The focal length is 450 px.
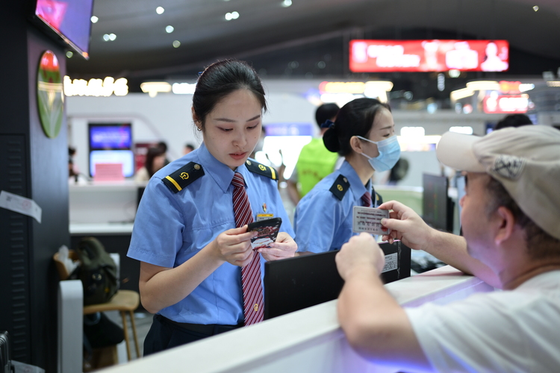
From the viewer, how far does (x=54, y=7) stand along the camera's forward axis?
2576mm

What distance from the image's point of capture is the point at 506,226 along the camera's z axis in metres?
0.87

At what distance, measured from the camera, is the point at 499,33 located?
33.5ft

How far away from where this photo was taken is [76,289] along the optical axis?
2.64m

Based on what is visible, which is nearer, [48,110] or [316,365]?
[316,365]

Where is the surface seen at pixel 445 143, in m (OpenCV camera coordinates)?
(0.37, -0.10, 1.00)

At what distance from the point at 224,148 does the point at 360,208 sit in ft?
1.45

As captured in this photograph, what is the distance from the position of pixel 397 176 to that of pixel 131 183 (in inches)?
185

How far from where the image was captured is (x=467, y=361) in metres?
0.76

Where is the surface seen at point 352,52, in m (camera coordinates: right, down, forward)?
(1.23, -2.29, 7.59)

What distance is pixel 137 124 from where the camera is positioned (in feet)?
36.2

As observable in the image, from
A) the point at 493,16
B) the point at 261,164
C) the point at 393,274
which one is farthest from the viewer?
the point at 493,16

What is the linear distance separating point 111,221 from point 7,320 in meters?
2.70

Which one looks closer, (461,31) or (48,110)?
(48,110)

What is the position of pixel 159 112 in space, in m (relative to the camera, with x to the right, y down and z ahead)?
(-2.94, -1.81, 10.86)

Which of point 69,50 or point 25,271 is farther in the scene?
point 69,50

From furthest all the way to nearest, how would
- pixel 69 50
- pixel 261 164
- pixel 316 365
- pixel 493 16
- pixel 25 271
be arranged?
pixel 493 16
pixel 69 50
pixel 25 271
pixel 261 164
pixel 316 365

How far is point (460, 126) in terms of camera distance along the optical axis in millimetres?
10258

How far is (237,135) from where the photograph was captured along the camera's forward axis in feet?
4.36

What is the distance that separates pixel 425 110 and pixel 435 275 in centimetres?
994

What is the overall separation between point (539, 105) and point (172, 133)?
8.59 metres

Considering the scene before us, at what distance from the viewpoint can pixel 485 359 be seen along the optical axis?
759mm

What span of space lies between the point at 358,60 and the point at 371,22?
372 cm
